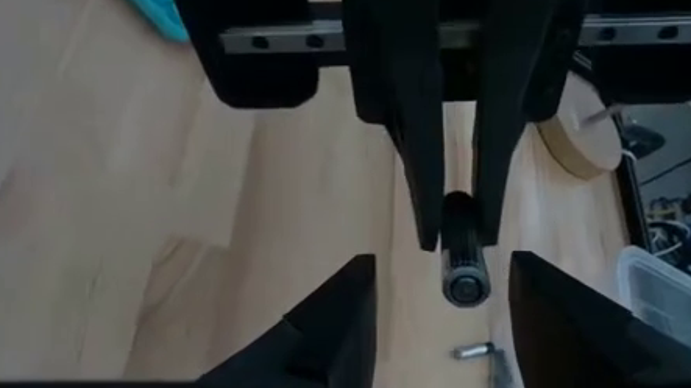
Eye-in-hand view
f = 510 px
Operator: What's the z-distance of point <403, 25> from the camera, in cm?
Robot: 14.3
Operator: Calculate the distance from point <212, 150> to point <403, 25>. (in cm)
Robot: 26.6
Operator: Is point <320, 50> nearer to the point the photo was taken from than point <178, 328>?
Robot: yes
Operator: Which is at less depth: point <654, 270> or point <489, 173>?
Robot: point <489, 173>
